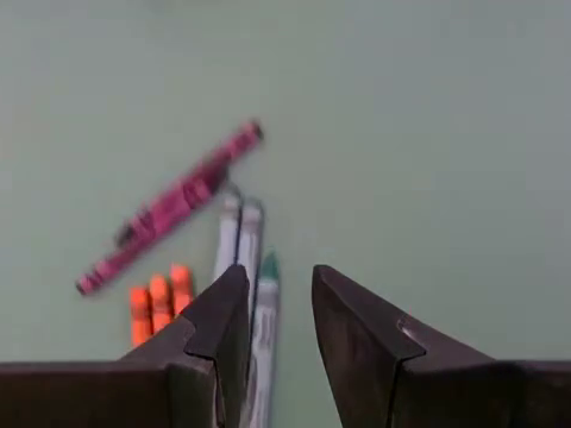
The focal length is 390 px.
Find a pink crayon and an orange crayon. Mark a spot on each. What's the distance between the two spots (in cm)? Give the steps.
Pink crayon: at (199, 189), depth: about 19.4 cm
Orange crayon: at (138, 293), depth: about 18.8 cm
Difference across the image: about 5.9 cm
Depth difference = 19.4 - 18.8 = 0.6 cm
Total distance = sqrt(difference across the image^2 + depth difference^2) = sqrt(5.9^2 + 0.6^2) = 5.9 cm
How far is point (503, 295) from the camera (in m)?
0.153
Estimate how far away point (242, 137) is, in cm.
19.7
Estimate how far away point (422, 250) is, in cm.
16.5
